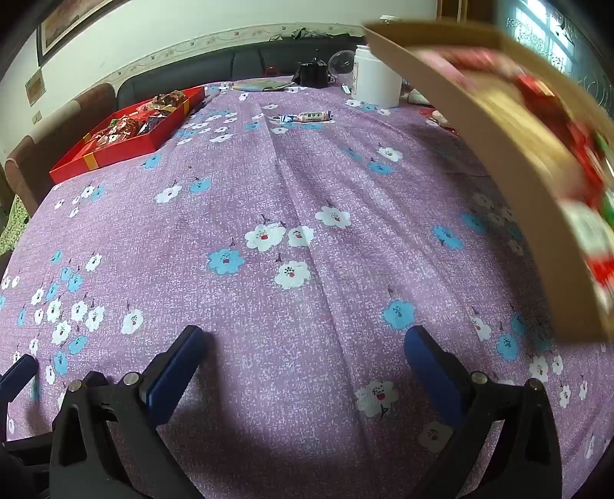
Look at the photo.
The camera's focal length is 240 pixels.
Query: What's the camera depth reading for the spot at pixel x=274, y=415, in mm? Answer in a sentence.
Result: The camera is 90 mm from the spot at pixel x=274, y=415.
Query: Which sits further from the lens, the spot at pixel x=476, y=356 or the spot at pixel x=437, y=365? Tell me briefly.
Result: The spot at pixel x=476, y=356, by depth.
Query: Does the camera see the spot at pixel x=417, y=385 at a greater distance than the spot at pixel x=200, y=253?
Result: nope
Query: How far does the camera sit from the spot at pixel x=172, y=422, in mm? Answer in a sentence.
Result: I'd say 82 mm.
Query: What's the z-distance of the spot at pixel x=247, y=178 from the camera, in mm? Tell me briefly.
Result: Estimated at 190 mm.
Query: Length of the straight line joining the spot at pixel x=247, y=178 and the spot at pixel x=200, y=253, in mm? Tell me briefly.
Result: roughly 82 mm
